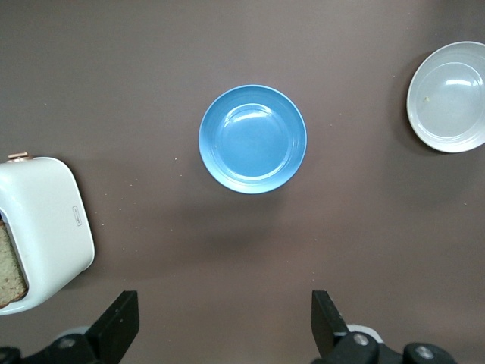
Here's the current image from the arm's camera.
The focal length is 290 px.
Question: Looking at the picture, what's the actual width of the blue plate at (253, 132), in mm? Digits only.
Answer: 197

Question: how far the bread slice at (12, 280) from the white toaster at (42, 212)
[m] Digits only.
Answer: 0.102

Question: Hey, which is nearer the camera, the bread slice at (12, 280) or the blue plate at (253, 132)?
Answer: bread slice

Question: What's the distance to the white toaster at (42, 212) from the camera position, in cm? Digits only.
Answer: 45.1

